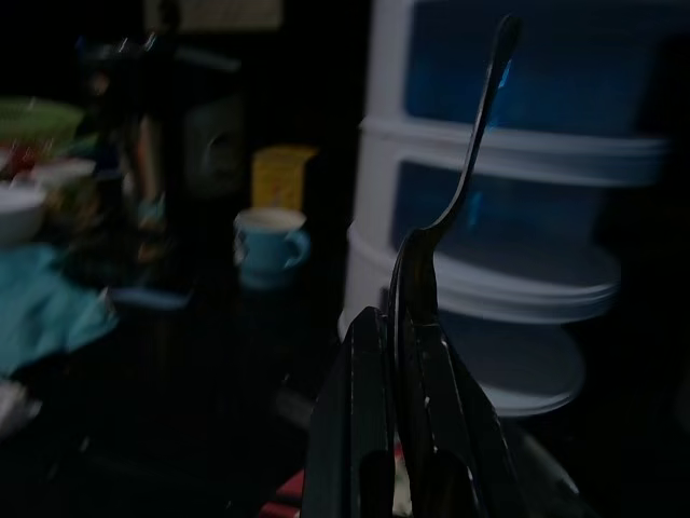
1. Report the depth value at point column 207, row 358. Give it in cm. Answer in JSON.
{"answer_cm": 41.7}
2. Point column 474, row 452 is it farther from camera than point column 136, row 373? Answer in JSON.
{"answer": false}
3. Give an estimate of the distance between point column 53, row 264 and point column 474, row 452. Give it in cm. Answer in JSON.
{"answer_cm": 58.4}
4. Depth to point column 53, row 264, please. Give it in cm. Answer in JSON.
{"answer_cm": 51.5}
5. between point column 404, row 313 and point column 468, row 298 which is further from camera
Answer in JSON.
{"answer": "point column 468, row 298"}
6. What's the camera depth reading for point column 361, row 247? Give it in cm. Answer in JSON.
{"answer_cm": 37.6}
